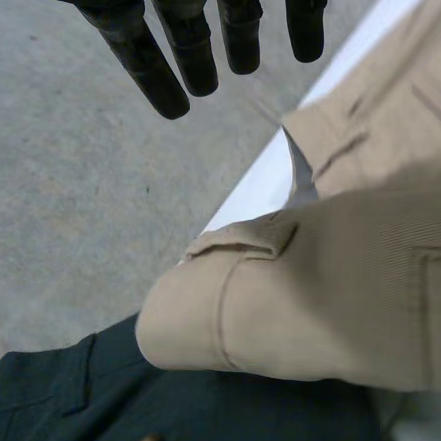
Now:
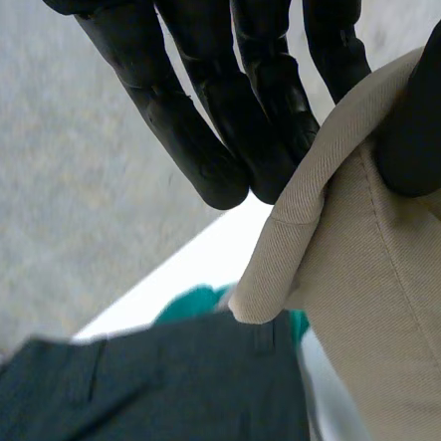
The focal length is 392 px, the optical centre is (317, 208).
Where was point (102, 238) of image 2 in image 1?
[91, 270]
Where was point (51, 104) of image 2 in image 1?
out of view
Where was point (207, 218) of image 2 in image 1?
[198, 224]
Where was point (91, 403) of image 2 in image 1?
[87, 401]
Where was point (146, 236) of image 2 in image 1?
[139, 258]
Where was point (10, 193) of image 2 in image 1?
out of view
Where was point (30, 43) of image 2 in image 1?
out of view
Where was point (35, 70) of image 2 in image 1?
out of view
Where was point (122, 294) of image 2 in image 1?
hidden
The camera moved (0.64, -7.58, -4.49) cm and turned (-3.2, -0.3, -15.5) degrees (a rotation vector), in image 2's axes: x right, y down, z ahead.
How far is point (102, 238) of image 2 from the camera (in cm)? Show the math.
In image 1: (91, 270)
Lens distortion: small
Without the rotation = (91, 270) rotated by (3.2, 0.3, 15.5) degrees = (89, 186)
Shift in y = 186 - 238 = -52 px
Pixels from centre = 186 - 208 = -22 px
Depth = (focal length * move down - pixels from centre * move ahead) / shift = (392 * (-7.58) - (-22) * (-4.49)) / (-52) = (-2971.36 - 98.78) / (-52) = -3070.14 / (-52) = 59.0 cm
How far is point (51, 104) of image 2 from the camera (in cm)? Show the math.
In image 1: out of view, so can't triangulate
Depth by eye ~ 50.9 cm
